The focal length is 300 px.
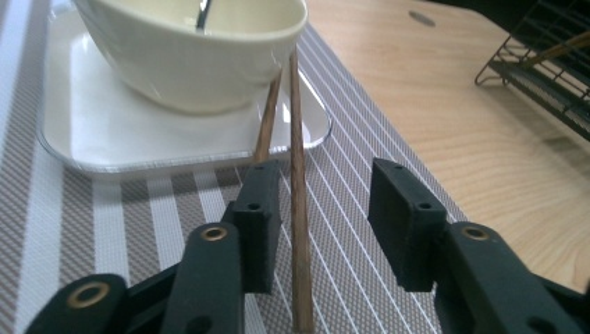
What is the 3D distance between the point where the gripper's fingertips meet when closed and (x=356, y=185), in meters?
0.09

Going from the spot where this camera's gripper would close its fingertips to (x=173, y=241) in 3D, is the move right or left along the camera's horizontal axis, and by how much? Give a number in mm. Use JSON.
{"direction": "left", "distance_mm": 65}

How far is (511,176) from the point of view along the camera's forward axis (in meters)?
0.26

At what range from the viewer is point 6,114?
154mm

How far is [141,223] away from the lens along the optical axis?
13.8cm

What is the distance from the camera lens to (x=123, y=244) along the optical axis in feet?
0.43

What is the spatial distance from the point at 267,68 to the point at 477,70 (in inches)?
14.72

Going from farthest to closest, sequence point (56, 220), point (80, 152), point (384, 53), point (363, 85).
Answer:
1. point (384, 53)
2. point (363, 85)
3. point (80, 152)
4. point (56, 220)

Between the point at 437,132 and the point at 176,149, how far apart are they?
0.725ft

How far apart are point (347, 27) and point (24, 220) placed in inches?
14.26

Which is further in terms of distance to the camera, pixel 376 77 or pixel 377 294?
pixel 376 77

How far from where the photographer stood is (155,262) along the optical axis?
12.9 centimetres

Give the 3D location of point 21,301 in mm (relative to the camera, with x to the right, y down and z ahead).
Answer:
(-98, 48, 107)

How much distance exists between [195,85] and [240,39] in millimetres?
37

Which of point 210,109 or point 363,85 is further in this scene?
point 363,85

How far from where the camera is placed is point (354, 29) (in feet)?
1.23

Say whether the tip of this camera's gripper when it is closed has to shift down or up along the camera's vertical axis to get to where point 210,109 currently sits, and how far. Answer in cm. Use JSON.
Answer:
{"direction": "up", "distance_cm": 4.1}

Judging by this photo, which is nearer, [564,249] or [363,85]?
[564,249]

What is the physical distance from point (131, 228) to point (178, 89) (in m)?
0.07

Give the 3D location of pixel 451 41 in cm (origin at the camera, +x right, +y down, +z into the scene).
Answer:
(24.2, -19.6, 46.6)

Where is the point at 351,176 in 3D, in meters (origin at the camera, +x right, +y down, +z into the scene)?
(0.037, 0.006, 0.201)

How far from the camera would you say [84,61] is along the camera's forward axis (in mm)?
193

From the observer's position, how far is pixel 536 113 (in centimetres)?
37.3

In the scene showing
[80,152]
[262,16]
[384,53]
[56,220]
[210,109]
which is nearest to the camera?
[56,220]

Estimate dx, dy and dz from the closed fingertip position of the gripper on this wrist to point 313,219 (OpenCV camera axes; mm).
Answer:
(0, 22, 55)

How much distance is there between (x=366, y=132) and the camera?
0.781 ft

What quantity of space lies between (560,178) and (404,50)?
0.709ft
